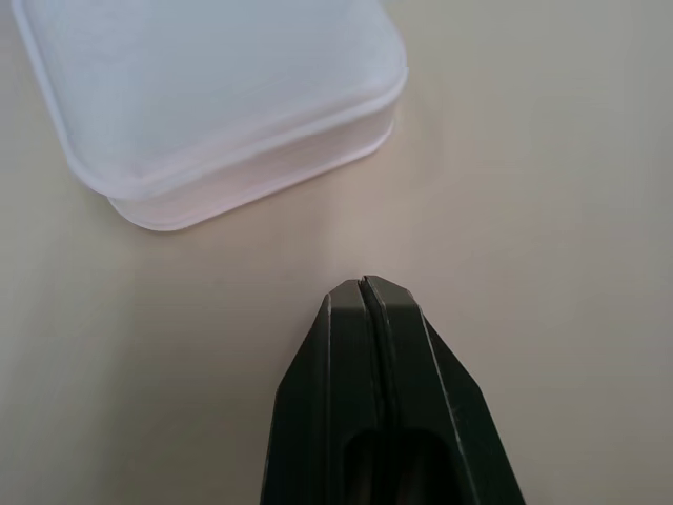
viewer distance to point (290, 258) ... 108 mm
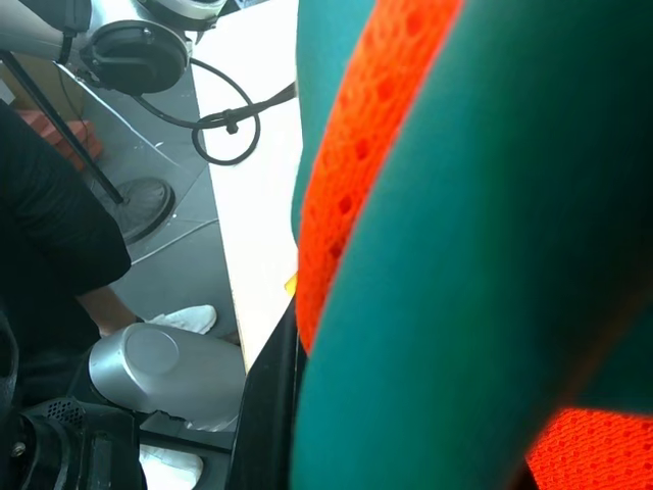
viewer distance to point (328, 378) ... 60 mm
